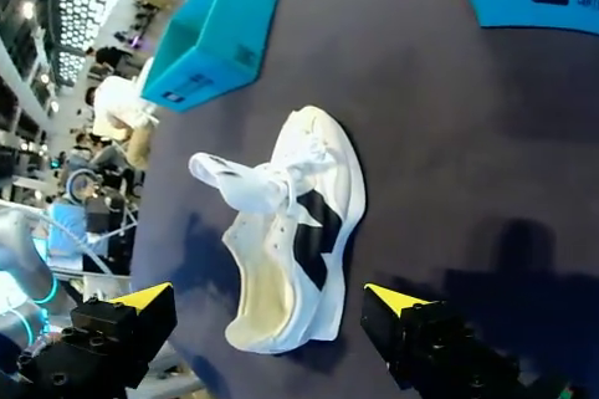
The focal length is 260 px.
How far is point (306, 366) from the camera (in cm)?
29.0
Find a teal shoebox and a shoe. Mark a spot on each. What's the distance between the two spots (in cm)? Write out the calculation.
Teal shoebox: pixel (211, 49), depth ≈ 40.3 cm
Shoe: pixel (300, 201), depth ≈ 25.5 cm
Gap in the image plane ≈ 29.4 cm
Depth gap = 40.3 - 25.5 = 14.8 cm
Total distance = sqrt(gap in the image plane^2 + depth gap^2) = sqrt(29.4^2 + 14.8^2) = 32.9 cm
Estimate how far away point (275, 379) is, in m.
0.319
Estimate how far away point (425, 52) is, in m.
0.245
